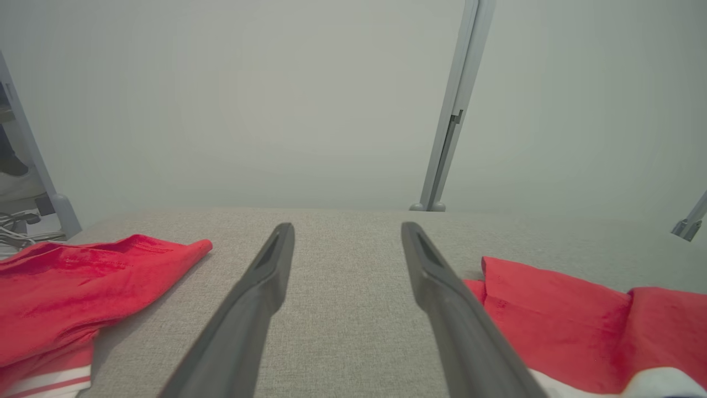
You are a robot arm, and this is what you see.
measured depth of the spot at (342, 317) (millimeters)	251
the spot at (525, 105)–the spot at (611, 216) distance (millimeters)	549
lens-to-spot at (172, 364) distance (millimeters)	201
far object the spot at (309, 223) vs the spot at (163, 323)	spot at (309, 223)
straight-line distance the spot at (342, 317) to the spot at (178, 284) (millimeters)	172
direct distance the spot at (163, 323)–the spot at (172, 364) (millimeters)	47
